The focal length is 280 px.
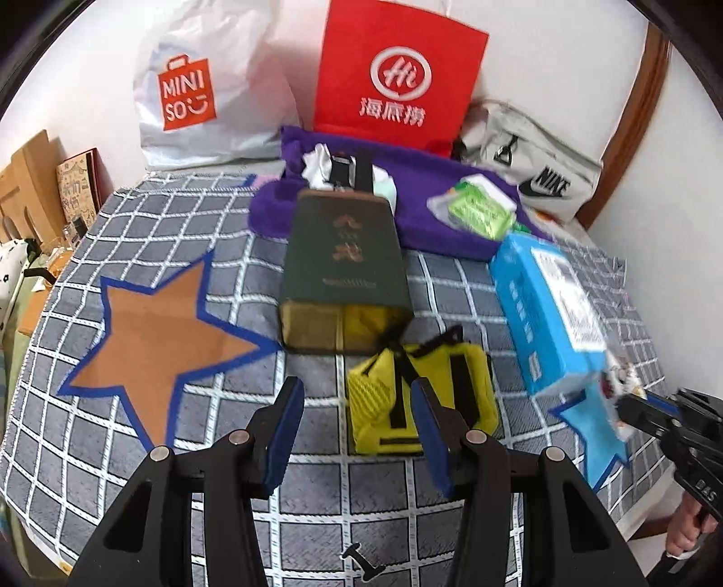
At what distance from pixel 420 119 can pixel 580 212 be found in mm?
585

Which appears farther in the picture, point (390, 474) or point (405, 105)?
point (405, 105)

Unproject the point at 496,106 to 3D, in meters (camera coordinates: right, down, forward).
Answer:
(0.230, -0.342, 0.318)

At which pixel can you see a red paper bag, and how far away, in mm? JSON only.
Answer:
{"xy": [398, 77], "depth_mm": 280}

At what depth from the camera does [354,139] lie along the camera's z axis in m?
0.355

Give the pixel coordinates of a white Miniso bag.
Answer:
(194, 95)

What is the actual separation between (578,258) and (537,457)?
1.574 ft

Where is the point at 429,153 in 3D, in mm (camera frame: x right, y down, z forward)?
(113, -253, 374)

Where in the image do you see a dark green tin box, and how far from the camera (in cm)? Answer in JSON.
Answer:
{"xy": [346, 267], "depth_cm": 16.4}

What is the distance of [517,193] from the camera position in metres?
0.355

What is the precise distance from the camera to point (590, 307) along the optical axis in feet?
0.673

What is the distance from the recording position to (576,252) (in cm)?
38.7

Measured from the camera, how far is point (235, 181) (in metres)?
0.304

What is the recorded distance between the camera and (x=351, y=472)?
0.496 ft

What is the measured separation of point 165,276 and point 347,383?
7.37 inches

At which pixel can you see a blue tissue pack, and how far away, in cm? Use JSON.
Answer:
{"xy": [549, 312], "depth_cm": 19.0}

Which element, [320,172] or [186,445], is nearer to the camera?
[186,445]

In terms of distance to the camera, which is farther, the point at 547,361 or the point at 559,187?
the point at 559,187

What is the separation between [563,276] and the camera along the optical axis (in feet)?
0.717

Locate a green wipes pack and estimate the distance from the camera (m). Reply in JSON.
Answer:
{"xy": [479, 212], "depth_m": 0.291}

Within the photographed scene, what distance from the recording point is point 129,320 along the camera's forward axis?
0.575 ft

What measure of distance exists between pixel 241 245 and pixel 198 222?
74mm

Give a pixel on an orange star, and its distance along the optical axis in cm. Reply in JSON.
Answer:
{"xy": [158, 343], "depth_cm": 17.2}
